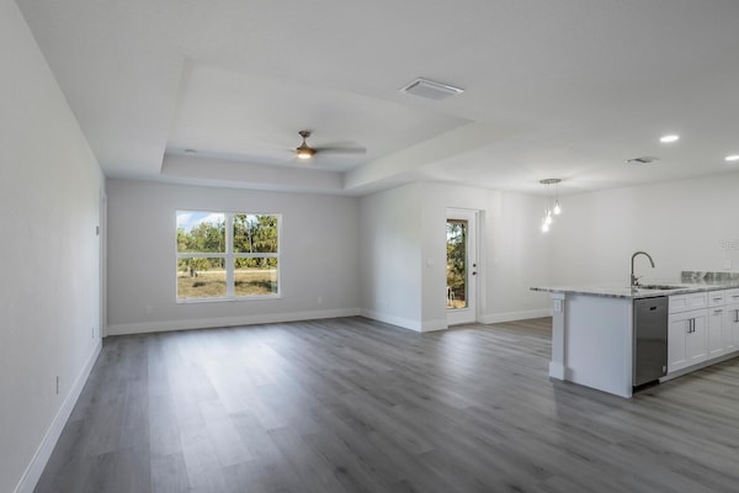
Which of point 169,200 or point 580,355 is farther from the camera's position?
point 169,200

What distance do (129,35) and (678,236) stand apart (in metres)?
7.27

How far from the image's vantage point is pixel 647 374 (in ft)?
12.7

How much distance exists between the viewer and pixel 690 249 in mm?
6176

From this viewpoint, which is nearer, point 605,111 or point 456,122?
point 605,111

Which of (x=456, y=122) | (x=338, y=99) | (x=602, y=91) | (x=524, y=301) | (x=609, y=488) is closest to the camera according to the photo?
(x=609, y=488)

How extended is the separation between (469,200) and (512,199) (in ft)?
3.63

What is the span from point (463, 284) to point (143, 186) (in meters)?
5.56

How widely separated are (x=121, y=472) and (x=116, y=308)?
15.4 ft

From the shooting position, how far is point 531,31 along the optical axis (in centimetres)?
222

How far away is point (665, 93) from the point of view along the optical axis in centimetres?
298

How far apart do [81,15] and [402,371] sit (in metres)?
3.89

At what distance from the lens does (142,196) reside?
22.0 ft

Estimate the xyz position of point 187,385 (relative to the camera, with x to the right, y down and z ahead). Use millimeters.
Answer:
(-1755, 1340, 4107)

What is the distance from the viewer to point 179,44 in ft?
7.80

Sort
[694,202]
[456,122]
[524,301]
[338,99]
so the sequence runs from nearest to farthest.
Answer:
[338,99], [456,122], [694,202], [524,301]

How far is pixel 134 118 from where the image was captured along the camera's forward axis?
3.64 meters

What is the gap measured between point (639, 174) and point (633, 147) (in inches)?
69.7

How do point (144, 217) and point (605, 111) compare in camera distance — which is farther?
point (144, 217)

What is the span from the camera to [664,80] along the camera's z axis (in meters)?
2.77

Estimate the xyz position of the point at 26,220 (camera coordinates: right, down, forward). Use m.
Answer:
(-1.84, -0.14, 2.28)

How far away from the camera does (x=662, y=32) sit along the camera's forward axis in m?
2.19

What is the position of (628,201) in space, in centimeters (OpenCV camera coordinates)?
(433, -75, 697)
